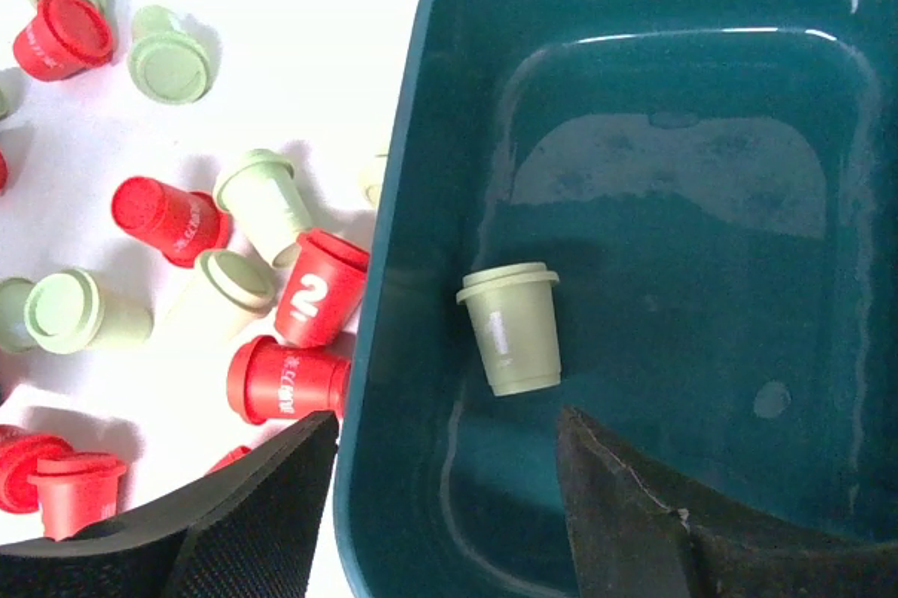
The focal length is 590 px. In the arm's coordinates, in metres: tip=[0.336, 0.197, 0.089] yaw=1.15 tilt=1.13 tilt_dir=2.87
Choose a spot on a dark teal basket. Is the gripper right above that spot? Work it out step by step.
Dark teal basket: at (412, 189)
Going straight down, the gripper lands at: (493, 447)
Offset right in the picture ≈ -0.011 m
Offset up in the picture ≈ 0.078 m
Picture right, in the arm's axes = (cos(yaw), sin(yaw)) = (cos(1.15), sin(1.15)) = (0.408, 0.913)
Picture up, in the arm's axes = (-sin(yaw), cos(yaw)) = (-0.913, 0.408)
Move = offset right × picture right + offset up × picture up = -0.011 × (0.408, 0.913) + 0.078 × (-0.913, 0.408) = (-0.076, 0.022) m
New position = tip + move = (0.336, 0.197) + (-0.076, 0.022) = (0.260, 0.219) m
Distance to move = √((-0.076)² + 0.022²) = 0.079 m
Lined up (within 0.02 m)? 0.079 ≥ 0.02, so no
